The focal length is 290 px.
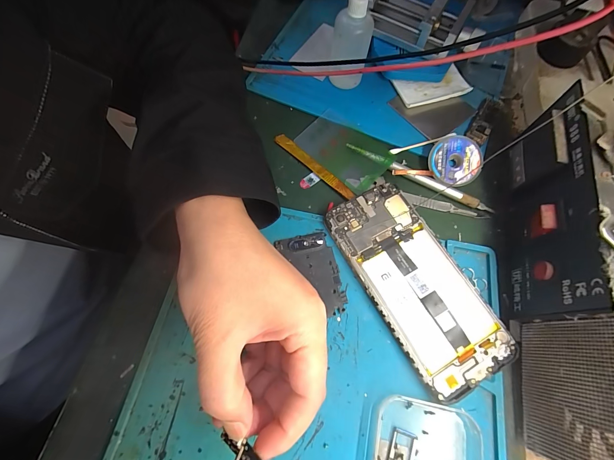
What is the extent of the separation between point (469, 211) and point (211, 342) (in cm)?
23.4

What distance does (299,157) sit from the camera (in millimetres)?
272

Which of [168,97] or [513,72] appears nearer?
[168,97]

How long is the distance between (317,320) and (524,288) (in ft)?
0.53

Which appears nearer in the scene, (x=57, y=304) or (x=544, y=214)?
(x=544, y=214)

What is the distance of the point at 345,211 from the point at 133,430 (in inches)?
8.30

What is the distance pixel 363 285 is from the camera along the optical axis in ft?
0.73

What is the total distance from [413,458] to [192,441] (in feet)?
0.46

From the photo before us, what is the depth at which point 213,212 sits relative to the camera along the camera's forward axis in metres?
0.16

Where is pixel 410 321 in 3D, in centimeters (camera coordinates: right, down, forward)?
(7.5, 6.6, 20.5)

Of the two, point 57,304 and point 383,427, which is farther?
point 57,304

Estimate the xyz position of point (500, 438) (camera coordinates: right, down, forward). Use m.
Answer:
(0.127, 0.137, 0.185)

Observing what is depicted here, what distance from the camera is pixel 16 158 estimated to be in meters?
0.20

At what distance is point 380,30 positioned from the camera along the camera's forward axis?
295mm

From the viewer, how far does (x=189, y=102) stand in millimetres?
183

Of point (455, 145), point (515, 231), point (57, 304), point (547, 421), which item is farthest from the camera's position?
point (57, 304)

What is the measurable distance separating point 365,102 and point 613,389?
280 mm

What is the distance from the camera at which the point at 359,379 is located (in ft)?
0.66

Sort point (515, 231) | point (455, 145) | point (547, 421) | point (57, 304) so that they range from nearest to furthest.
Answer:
point (547, 421) → point (515, 231) → point (455, 145) → point (57, 304)

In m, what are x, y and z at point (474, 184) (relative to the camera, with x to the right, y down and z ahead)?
(0.151, -0.041, 0.255)

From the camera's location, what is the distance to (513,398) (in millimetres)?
200

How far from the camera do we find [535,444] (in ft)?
0.58

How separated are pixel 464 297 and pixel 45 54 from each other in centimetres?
33.5
